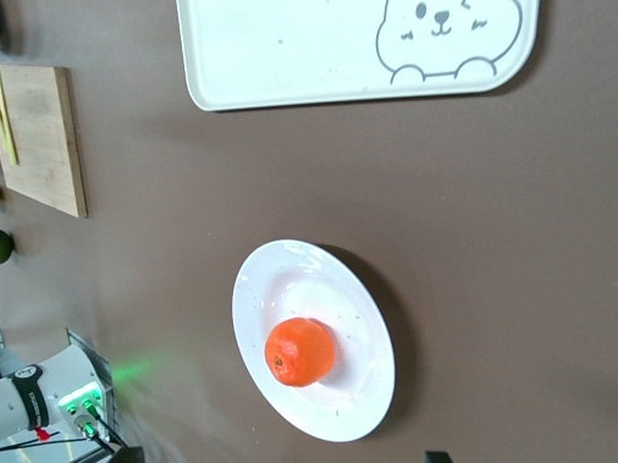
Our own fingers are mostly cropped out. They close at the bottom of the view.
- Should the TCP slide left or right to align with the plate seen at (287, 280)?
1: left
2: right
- 1
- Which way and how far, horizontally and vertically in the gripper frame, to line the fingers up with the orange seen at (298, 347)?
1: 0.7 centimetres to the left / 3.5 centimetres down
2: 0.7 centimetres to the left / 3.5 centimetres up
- 1
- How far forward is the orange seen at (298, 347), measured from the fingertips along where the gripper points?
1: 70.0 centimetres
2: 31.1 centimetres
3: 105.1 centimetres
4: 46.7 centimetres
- 2
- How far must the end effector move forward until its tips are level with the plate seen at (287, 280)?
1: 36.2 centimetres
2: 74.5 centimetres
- 1
